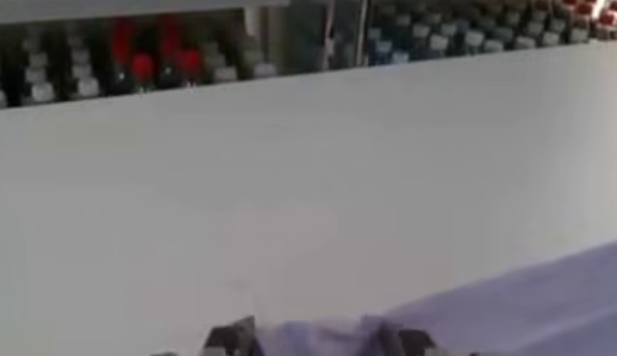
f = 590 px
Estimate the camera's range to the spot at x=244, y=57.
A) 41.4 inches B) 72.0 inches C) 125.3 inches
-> A
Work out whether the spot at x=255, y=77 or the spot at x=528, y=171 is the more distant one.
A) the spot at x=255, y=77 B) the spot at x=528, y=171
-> A
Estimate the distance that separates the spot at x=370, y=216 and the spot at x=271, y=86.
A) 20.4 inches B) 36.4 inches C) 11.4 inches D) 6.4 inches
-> D
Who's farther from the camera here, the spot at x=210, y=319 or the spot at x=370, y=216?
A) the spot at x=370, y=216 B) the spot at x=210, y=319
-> A
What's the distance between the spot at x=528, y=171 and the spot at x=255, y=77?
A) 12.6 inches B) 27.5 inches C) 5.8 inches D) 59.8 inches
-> B
